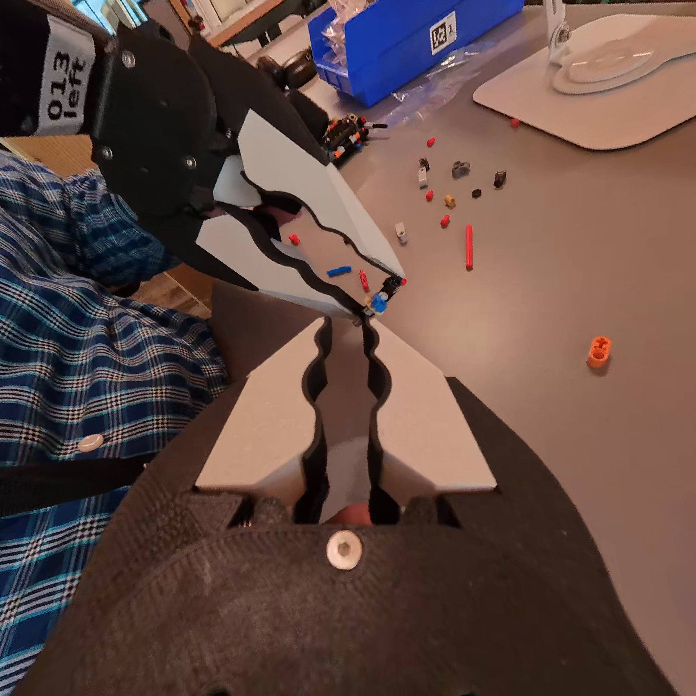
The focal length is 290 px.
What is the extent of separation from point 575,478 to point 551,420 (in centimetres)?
2.8

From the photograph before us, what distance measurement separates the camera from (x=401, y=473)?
0.068m

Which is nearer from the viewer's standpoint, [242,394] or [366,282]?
[242,394]

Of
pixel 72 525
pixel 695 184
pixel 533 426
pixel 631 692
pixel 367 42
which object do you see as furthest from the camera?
pixel 367 42

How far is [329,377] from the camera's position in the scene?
0.724ft

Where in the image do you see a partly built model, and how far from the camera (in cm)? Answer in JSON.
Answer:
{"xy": [344, 135], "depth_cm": 38.7}

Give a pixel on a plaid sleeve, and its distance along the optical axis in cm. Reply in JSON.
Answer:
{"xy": [116, 236], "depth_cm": 28.3}

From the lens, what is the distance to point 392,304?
0.234 metres

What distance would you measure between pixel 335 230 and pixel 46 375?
0.588 feet

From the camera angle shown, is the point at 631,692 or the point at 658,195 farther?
the point at 658,195

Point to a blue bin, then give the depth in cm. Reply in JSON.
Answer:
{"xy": [395, 49], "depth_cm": 42.1}

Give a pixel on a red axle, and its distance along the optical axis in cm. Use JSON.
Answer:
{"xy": [468, 247], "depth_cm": 22.9}

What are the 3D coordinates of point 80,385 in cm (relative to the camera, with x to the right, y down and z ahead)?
(-15.8, 2.2, 17.2)

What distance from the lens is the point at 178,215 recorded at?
0.497 ft

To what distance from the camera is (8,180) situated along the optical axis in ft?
0.789

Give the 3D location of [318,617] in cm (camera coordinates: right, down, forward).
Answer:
(-0.4, 3.9, 4.2)

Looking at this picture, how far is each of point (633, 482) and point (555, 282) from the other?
4.73 inches

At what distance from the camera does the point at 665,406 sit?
13.7 centimetres

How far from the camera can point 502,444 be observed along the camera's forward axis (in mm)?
73

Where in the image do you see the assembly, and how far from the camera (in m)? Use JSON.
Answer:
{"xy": [378, 301], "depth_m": 0.150}

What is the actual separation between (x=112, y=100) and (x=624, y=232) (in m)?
0.294

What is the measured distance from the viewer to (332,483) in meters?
0.178
